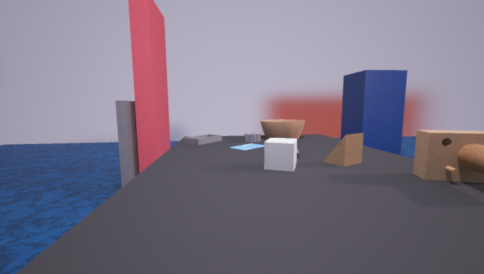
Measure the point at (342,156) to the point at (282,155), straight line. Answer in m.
0.114
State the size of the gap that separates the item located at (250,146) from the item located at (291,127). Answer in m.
0.099
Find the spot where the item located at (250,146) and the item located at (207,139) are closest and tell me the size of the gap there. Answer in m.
0.101
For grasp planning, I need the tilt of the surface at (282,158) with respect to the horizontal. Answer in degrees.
90
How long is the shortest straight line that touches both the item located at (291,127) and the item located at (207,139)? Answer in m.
0.138
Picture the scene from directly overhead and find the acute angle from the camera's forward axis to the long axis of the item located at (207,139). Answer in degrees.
33
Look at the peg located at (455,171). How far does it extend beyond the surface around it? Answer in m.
0.016
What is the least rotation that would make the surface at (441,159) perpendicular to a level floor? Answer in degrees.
0
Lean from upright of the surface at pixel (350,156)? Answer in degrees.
0
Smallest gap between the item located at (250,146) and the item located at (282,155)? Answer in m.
0.141
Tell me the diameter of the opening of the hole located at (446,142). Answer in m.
0.012
